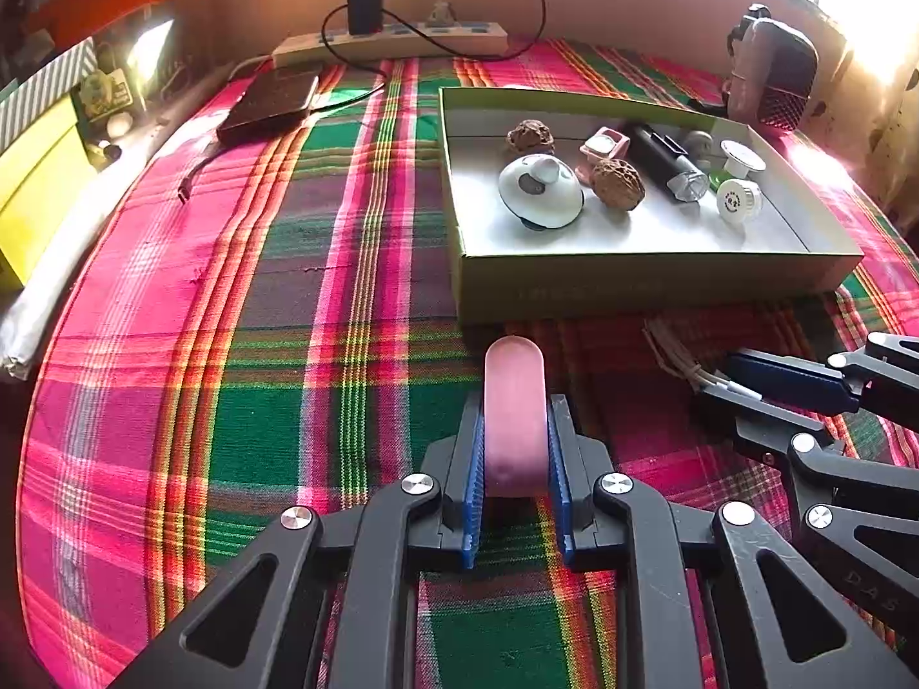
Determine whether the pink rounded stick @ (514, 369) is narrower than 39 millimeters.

yes

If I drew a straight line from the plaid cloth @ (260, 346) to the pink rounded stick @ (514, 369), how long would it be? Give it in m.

roughly 0.10 meters

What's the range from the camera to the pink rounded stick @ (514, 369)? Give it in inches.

roughly 5 inches

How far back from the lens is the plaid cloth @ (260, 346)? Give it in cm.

roughly 13 centimeters

